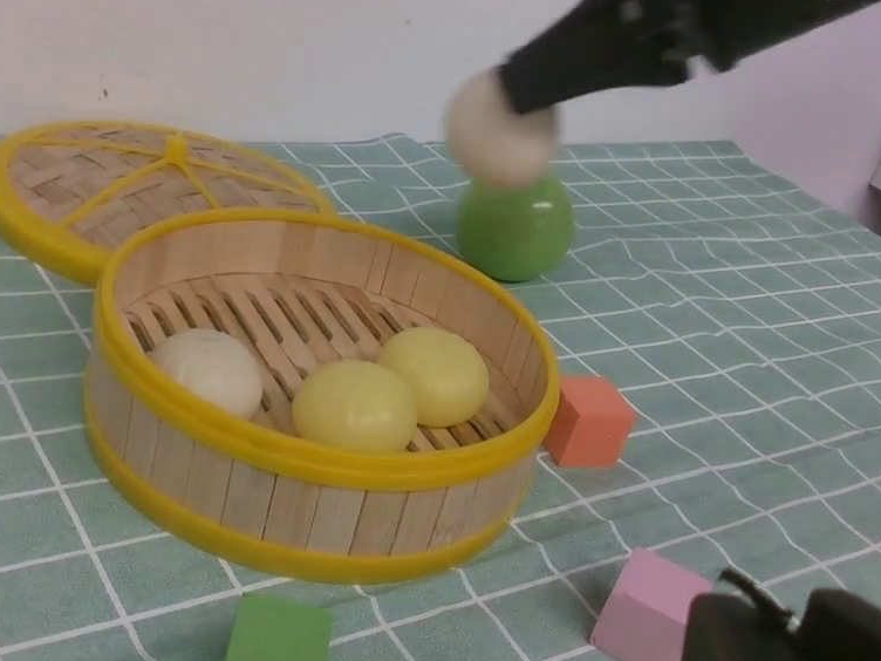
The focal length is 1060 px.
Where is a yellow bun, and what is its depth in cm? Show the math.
Position in the image: (353, 402)
Edges: (294, 397), (414, 414)
Span in the image = √((414 − 294)² + (414 − 397)²) = 121 px
Real span ≈ 5.3 cm
Depth = focal length × real span / span in the image = 1060 × 5.3 / 121 = 46.4 cm
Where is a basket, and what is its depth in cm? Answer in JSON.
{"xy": [306, 283], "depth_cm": 60.3}
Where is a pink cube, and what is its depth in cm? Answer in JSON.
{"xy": [644, 617], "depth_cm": 42.7}
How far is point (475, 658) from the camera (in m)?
0.431
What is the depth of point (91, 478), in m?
0.462
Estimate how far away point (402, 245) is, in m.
0.591
